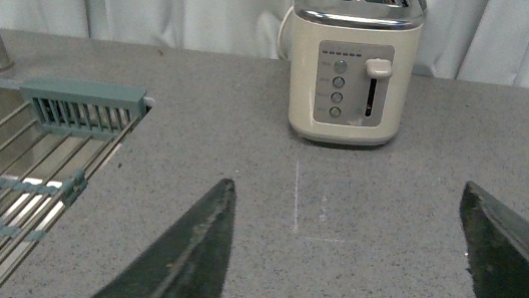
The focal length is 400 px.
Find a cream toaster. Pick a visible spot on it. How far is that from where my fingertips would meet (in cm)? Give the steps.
Where the fingertips would meet: pixel (341, 203), depth ≈ 10.2 cm
Cream toaster: pixel (357, 15), depth ≈ 43.2 cm
Ahead = object depth - fingertip depth = 43.2 - 10.2 = 33.0 cm
Right of the fingertips ≈ 4.6 cm
Down from the fingertips ≈ -13.3 cm
Total distance = √(ahead² + right² + down²) = √(33.0² + 4.6² + (-13.3)²) = 35.9 cm
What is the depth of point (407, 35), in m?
0.439
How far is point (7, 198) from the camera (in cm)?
50.2
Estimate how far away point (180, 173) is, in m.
0.475
